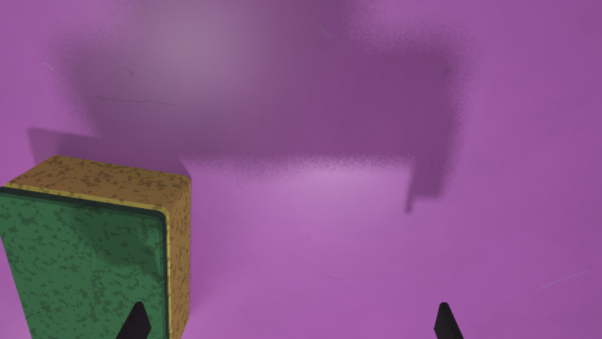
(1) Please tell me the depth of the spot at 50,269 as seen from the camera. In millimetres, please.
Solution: Looks like 145 mm.
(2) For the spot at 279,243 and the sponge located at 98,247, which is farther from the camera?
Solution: The spot at 279,243 is deeper.
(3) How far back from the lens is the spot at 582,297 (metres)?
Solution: The camera is 0.189 m from the spot at 582,297.
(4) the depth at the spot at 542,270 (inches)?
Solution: 7.2 in from the camera.
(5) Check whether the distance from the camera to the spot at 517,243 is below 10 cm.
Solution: no
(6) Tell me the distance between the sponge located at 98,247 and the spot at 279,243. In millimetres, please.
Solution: It's about 84 mm.
